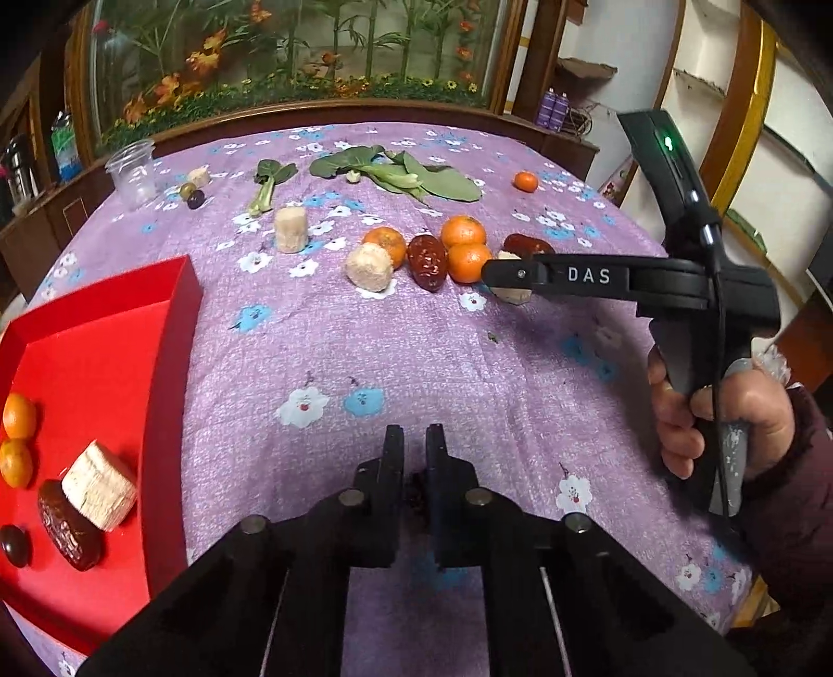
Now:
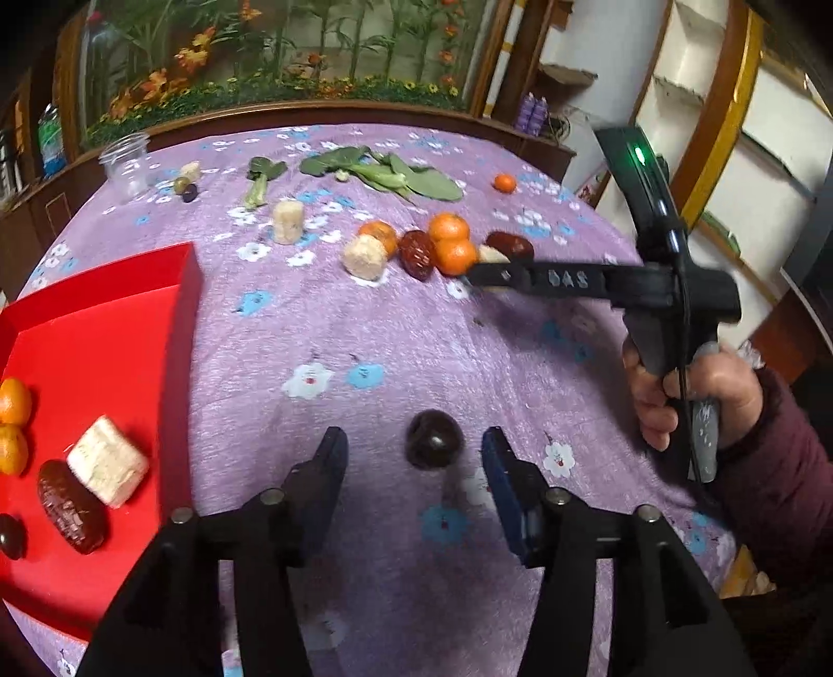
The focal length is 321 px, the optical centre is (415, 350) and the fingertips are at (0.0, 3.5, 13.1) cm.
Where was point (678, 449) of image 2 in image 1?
[701, 478]
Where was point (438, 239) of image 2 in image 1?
[451, 245]
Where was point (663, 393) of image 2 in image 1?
[690, 414]
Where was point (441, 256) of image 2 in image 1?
[454, 263]
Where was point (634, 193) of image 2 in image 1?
[663, 183]
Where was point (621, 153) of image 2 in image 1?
[648, 139]
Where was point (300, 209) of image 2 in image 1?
[302, 215]
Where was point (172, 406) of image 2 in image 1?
[160, 433]
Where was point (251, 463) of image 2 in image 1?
[241, 493]
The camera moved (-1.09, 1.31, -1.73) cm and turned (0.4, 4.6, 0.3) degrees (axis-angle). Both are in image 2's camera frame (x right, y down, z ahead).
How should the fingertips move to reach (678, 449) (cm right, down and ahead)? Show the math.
Same point in image 1: (701, 478)
Lens distortion: too large to triangulate
Depth by eye ≈ 14.3 cm
Right of the camera ≈ 16.6 cm
Down from the camera ≈ 6.2 cm
Offset = (right, down, depth) - fingertips = (16.6, 6.2, 14.3) - (0.0, 3.5, 13.1) = (16.6, 2.7, 1.2) cm
Is that point where the fingertips would close? no
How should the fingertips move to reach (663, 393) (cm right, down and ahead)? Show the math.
Same point in image 1: (690, 414)
Lens distortion: too large to triangulate
Depth by eye ≈ 14.6 cm
Right of the camera ≈ 14.7 cm
Down from the camera ≈ 2.5 cm
Offset = (right, down, depth) - fingertips = (14.7, 2.5, 14.6) - (0.0, 3.5, 13.1) = (14.7, -1.0, 1.5) cm
Is that point where the fingertips would close? no
